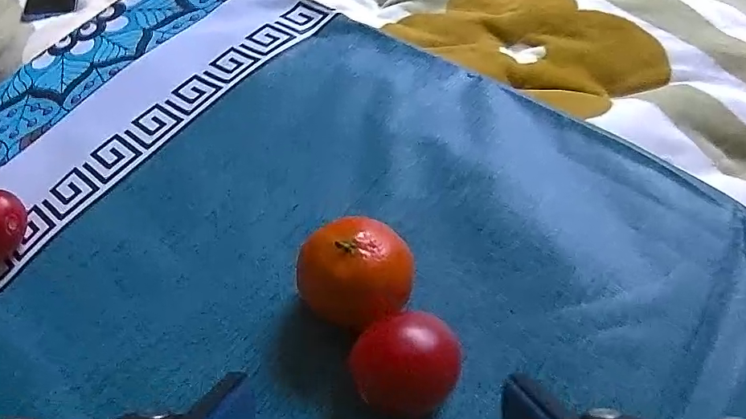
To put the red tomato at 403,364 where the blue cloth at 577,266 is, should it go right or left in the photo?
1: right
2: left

1: right

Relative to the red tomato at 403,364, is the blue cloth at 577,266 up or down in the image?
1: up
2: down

1: up

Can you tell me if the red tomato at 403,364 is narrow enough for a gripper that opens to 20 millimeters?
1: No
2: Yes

1: No

